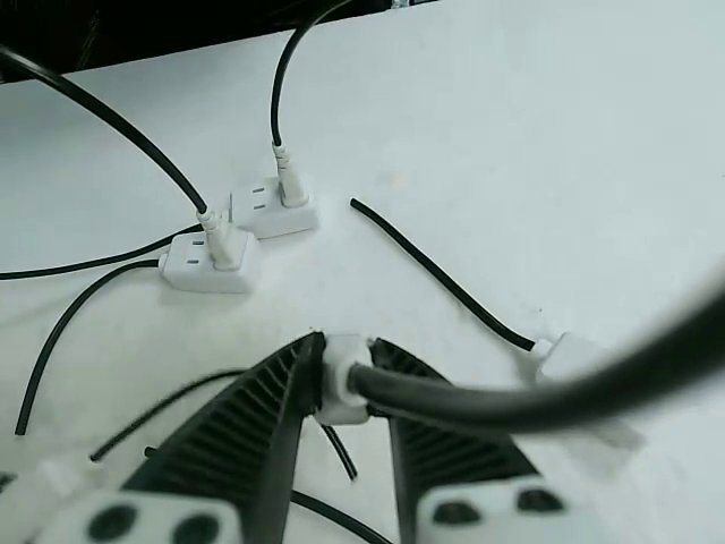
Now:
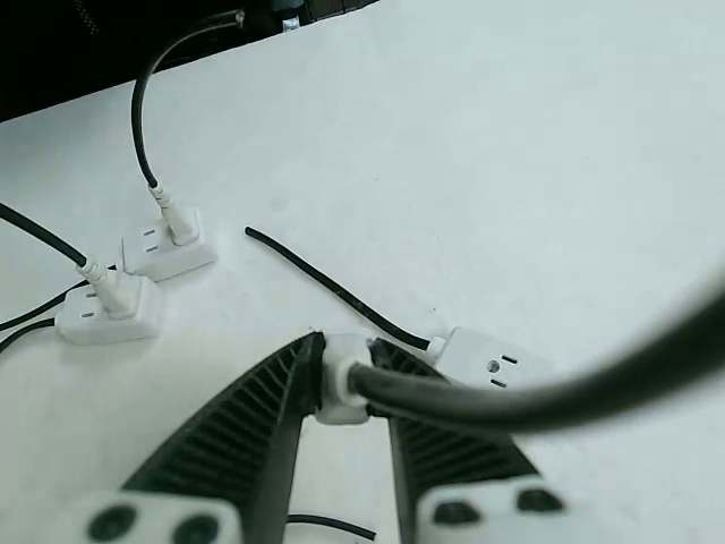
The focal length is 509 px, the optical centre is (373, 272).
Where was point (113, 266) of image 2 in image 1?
[222, 218]
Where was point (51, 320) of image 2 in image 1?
[155, 261]
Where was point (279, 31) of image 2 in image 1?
[389, 6]
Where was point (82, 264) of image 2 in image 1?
[202, 211]
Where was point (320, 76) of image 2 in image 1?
[441, 55]
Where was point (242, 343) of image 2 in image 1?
[337, 314]
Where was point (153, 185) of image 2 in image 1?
[277, 143]
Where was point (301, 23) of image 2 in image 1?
[412, 1]
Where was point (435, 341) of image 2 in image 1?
[541, 343]
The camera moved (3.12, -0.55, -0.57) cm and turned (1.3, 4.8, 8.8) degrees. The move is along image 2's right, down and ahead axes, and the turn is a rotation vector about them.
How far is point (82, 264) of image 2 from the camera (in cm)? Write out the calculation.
In image 1: (202, 211)
Lens distortion: small
Corrected for the turn = (202, 211) rotated by (-1.3, -4.8, -8.8) degrees = (147, 252)
Parallax in x = 147 - 82 = 65 px
Pixels from centre = 147 - 373 = -226 px
Depth = (focal length * move right - pixels from centre * move ahead) / parallax = (509 * 3.12 - (-226) * (-0.57)) / 65 = (1588.08 - 128.82) / 65 = 1459.26 / 65 = 22.5 cm
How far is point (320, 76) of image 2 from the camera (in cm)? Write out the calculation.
In image 1: (441, 55)
Lens distortion: small
Corrected for the turn = (441, 55) rotated by (-1.3, -4.8, -8.8) degrees = (365, 65)
Parallax in x = 365 - 320 = 45 px
Pixels from centre = 365 - 373 = -8 px
Depth = (focal length * move right - pixels from centre * move ahead) / parallax = (509 * 3.12 - (-8) * (-0.57)) / 45 = (1588.08 - 4.56) / 45 = 1583.52 / 45 = 35.2 cm
